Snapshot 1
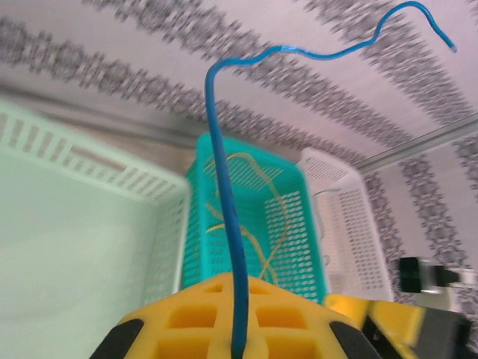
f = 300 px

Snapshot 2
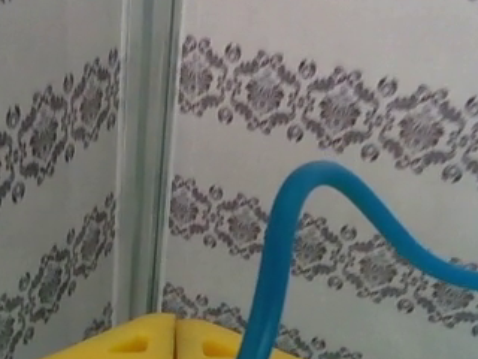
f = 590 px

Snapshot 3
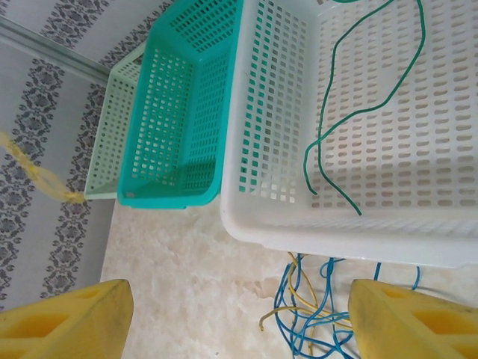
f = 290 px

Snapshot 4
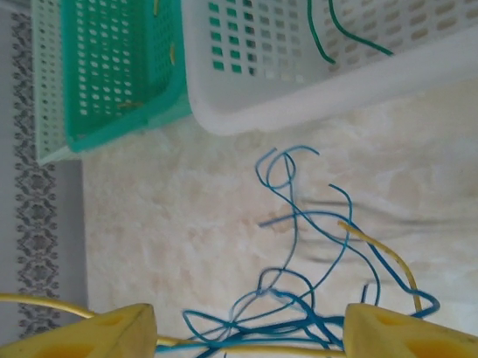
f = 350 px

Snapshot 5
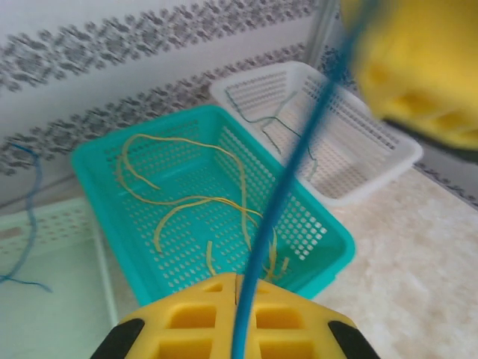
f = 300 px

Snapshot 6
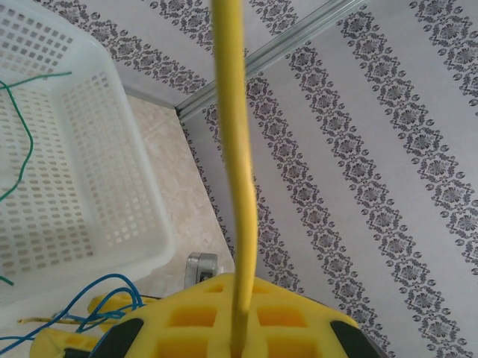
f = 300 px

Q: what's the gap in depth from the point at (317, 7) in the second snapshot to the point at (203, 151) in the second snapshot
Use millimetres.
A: 94 mm
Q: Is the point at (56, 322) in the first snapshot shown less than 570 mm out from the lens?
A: Yes
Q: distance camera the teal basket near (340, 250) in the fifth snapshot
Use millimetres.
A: 378 mm
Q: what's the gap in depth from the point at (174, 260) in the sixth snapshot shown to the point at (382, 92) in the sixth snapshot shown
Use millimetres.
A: 100 mm
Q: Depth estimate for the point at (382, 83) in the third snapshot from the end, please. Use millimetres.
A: 135 mm
